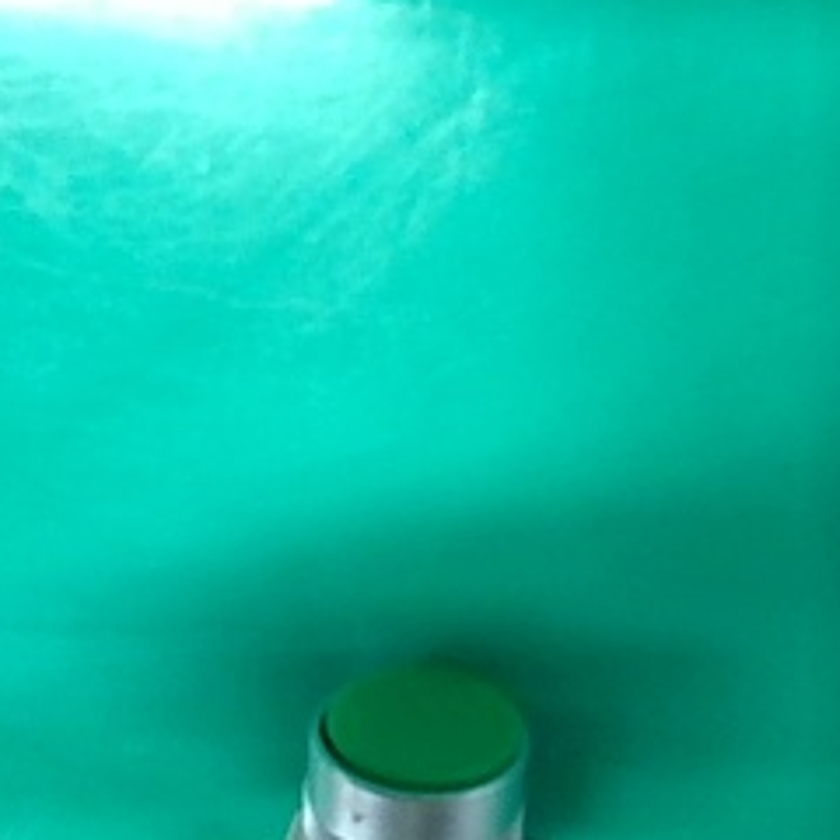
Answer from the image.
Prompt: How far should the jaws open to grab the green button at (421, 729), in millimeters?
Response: 24

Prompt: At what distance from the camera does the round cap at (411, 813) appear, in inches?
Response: 6.1

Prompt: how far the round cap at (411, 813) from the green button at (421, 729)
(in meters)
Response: 0.012

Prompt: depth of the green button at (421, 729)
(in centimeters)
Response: 16.3

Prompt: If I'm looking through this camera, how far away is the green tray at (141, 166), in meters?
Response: 0.158

